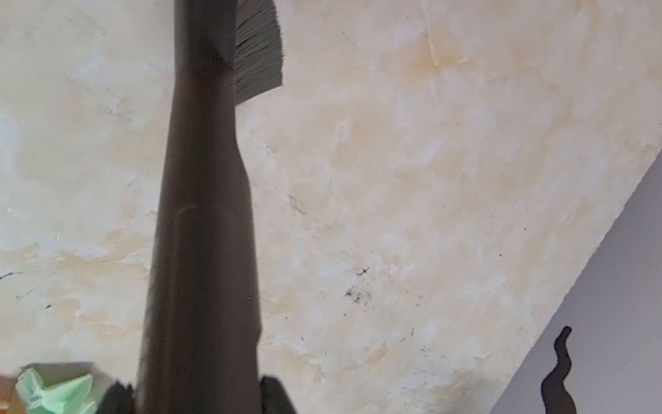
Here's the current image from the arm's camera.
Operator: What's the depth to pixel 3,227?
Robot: It's roughly 20.0 centimetres from the lens.
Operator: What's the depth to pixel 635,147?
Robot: It's roughly 53.4 centimetres from the lens.
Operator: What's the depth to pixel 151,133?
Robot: It's roughly 22.7 centimetres from the lens.
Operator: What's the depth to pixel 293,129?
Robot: It's roughly 28.0 centimetres from the lens.
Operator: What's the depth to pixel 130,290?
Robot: It's roughly 25.7 centimetres from the lens.
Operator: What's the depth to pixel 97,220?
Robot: It's roughly 22.9 centimetres from the lens.
